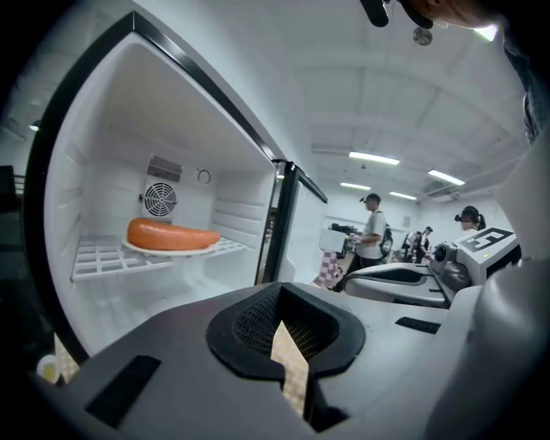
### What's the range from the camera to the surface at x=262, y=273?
Approximately 36.5cm.

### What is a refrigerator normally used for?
A refrigerator is normally used for keeping food and drinks cold.

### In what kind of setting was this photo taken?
An indoor room with ceiling lights.

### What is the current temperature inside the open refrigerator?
The temperature inside the refrigerator cannot be determined from the photo.

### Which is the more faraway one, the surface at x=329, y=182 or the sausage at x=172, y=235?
That would be the surface at x=329, y=182.

